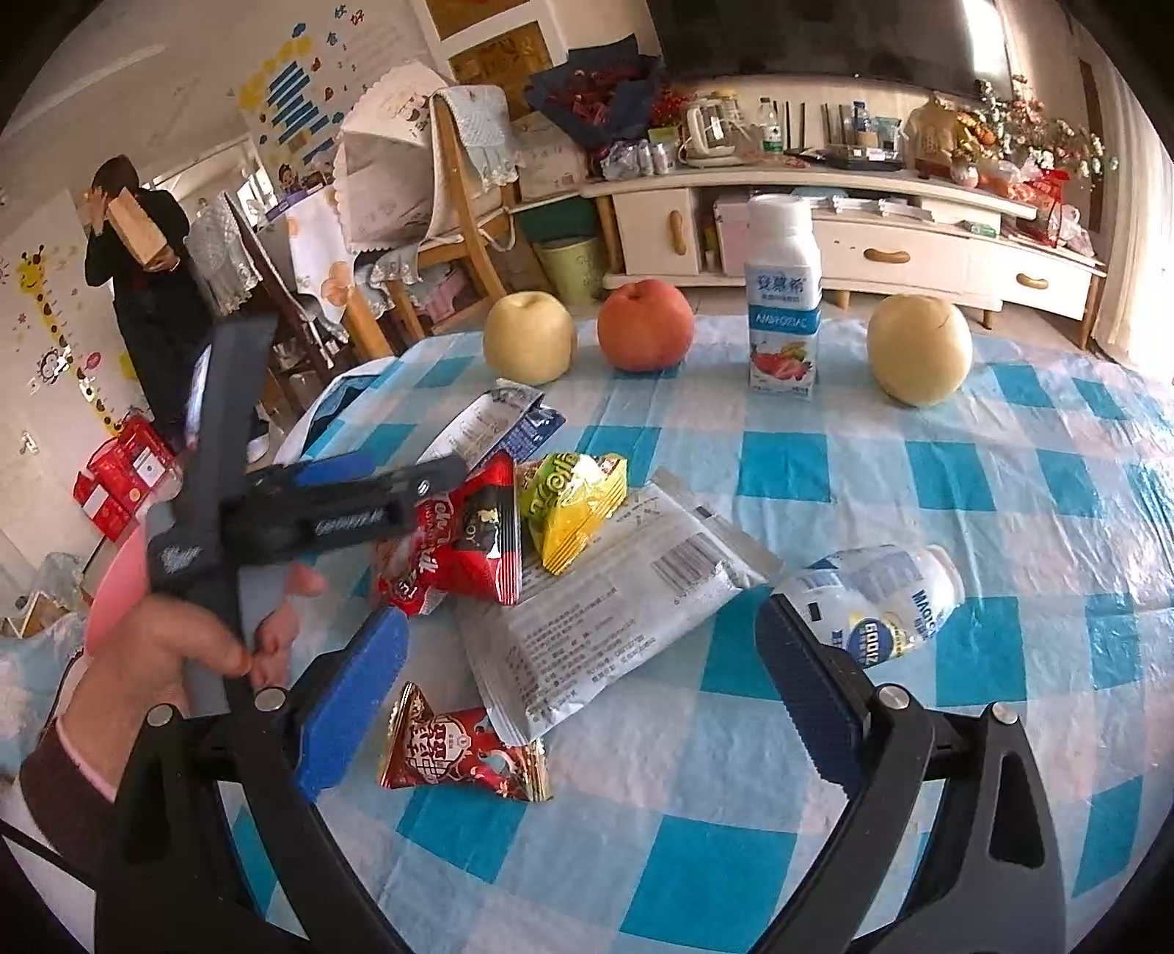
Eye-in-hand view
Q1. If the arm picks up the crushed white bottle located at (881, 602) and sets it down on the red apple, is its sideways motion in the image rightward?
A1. no

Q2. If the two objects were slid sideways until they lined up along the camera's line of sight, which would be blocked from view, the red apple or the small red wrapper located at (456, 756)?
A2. the red apple

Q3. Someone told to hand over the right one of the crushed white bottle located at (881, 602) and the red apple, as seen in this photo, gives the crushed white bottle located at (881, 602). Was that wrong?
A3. no

